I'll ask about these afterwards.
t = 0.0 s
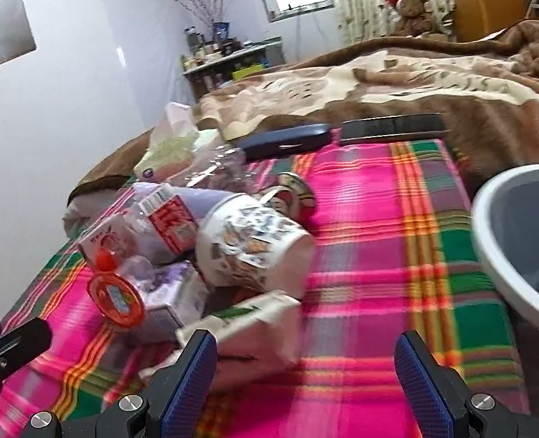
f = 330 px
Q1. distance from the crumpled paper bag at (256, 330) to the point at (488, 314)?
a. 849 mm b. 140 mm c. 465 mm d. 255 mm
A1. b.

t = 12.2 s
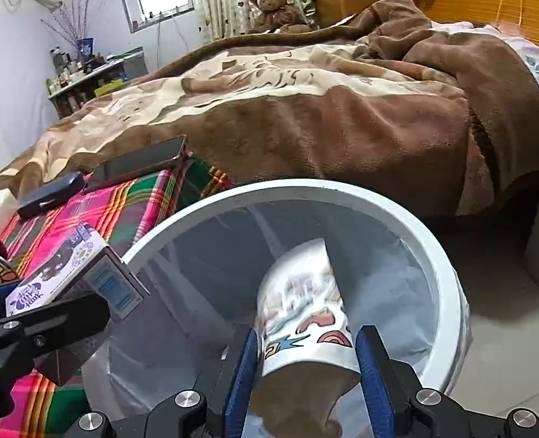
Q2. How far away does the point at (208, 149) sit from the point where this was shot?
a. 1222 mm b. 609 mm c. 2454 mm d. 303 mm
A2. b.

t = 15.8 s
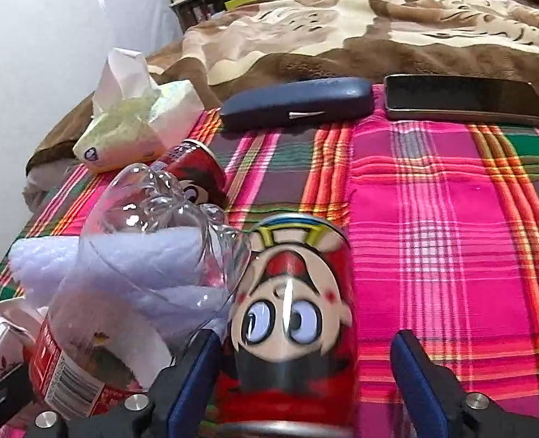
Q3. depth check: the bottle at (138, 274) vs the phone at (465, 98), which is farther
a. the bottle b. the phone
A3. b.

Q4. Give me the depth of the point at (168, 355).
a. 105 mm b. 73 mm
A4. a.

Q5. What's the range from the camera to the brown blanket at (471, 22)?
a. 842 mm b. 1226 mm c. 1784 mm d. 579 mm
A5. d.

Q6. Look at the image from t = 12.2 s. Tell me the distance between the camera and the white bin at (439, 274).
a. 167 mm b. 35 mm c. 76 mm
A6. a.

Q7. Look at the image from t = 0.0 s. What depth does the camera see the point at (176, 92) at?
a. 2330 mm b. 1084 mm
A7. a.

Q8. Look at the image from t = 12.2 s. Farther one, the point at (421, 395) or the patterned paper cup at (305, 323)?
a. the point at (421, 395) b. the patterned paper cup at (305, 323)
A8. b.

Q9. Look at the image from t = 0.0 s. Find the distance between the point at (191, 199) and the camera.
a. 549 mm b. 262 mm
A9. b.

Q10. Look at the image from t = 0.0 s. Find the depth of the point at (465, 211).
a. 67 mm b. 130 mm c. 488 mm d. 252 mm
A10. d.

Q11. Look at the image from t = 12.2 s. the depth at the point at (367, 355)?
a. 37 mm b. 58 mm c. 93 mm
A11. c.

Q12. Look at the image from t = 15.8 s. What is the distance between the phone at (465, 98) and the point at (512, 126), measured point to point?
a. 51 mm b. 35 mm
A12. a.

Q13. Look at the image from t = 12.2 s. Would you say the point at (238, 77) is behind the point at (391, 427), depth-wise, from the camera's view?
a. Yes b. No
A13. a.

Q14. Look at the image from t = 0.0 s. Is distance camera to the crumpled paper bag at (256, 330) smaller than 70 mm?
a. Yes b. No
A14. b.

